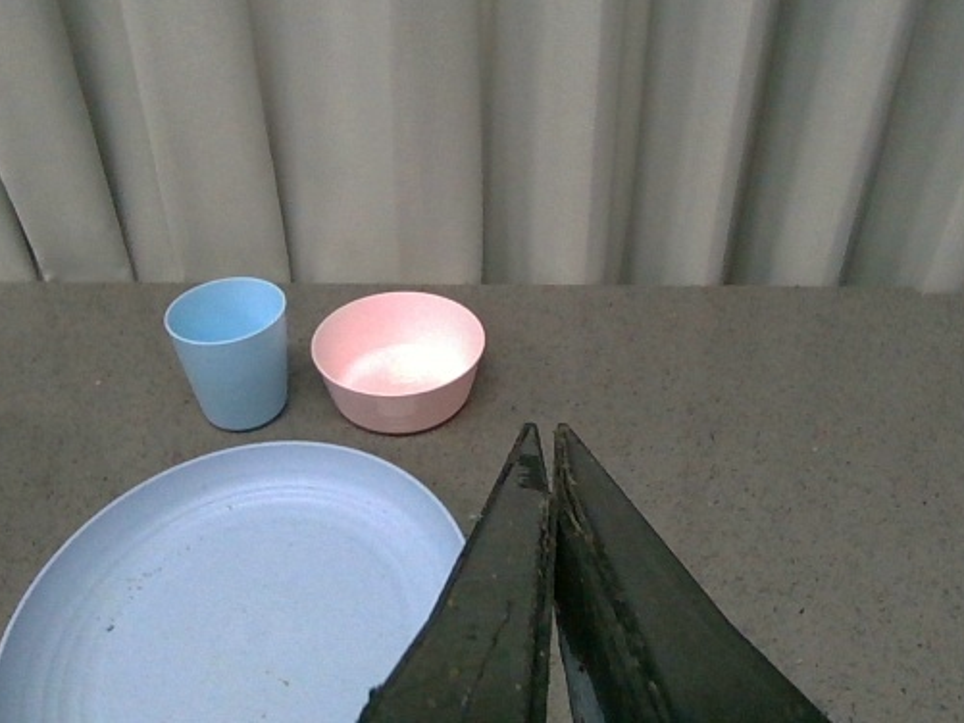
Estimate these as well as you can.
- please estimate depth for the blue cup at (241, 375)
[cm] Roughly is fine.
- 49 cm
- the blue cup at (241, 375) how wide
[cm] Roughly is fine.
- 7 cm
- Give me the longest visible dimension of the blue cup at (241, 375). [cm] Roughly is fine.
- 10 cm
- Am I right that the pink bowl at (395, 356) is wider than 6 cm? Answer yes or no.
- yes
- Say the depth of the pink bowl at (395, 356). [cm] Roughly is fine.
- 58 cm
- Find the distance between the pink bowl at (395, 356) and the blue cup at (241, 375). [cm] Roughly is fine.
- 13 cm
